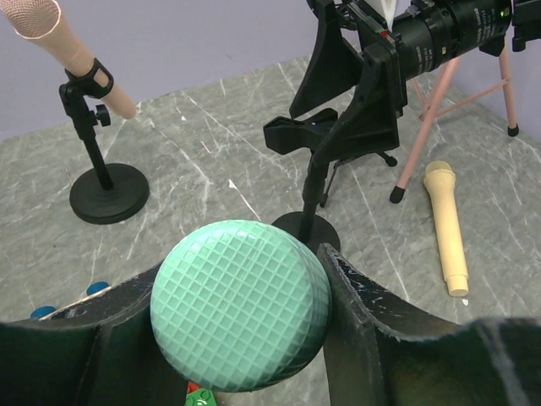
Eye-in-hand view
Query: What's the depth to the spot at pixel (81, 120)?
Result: 0.462 m
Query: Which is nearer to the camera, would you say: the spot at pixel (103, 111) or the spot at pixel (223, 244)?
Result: the spot at pixel (223, 244)
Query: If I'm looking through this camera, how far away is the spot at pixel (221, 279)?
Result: 0.082 m
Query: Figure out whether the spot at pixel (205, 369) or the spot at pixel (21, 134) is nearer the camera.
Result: the spot at pixel (205, 369)
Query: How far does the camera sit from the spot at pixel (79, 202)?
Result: 0.541 m
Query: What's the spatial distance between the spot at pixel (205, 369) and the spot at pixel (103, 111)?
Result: 0.471 m
